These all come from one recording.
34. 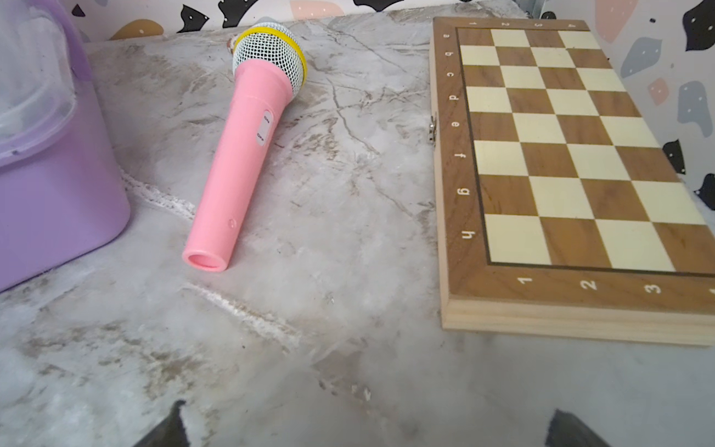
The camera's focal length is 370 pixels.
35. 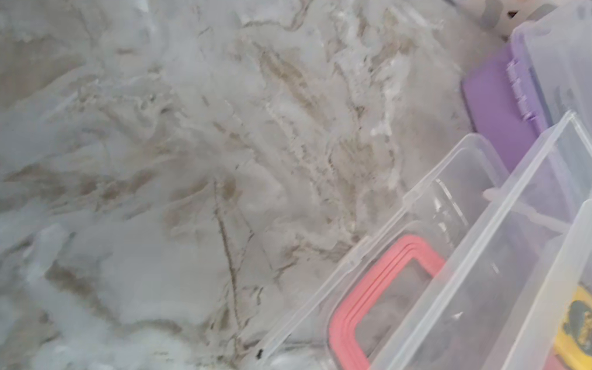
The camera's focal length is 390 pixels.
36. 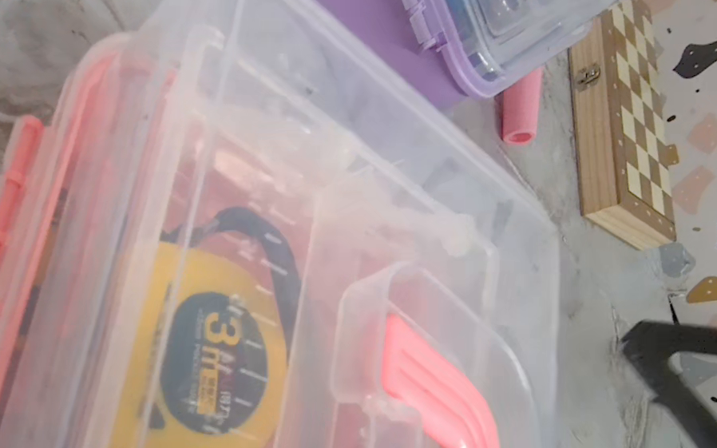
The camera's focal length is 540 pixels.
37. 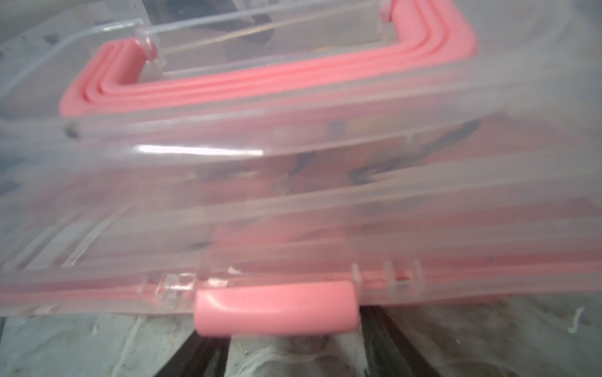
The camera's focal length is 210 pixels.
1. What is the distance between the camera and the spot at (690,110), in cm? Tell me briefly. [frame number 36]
Roughly 74.4 cm.
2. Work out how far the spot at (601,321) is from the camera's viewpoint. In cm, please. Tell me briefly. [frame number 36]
54.6 cm, roughly.
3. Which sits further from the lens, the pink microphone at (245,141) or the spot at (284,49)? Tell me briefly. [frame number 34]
Farther: the spot at (284,49)
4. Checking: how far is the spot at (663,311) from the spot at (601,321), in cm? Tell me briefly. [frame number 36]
approx 15.1 cm
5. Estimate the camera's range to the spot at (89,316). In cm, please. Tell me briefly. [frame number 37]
Roughly 15.0 cm.
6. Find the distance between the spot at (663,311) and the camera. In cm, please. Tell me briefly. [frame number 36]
Maybe 66.2 cm.
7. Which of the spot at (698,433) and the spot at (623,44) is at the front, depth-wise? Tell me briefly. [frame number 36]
The spot at (698,433), by the look of it.
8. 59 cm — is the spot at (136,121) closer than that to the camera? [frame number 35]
Yes
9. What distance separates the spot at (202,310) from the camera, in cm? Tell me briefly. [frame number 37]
6.3 cm, roughly.
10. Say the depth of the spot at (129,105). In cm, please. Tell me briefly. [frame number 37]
The camera is 6.3 cm from the spot at (129,105).
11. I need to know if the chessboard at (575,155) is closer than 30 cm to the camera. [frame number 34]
Yes
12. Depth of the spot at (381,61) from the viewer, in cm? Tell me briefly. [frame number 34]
Approximately 32.3 cm.
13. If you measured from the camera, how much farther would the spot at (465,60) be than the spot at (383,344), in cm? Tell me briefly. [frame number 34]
About 8.9 cm.
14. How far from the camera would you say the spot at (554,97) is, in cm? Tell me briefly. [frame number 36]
58.0 cm or so.
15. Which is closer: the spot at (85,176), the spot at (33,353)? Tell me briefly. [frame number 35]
The spot at (33,353), by the look of it.
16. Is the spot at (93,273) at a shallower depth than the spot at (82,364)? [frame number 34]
No
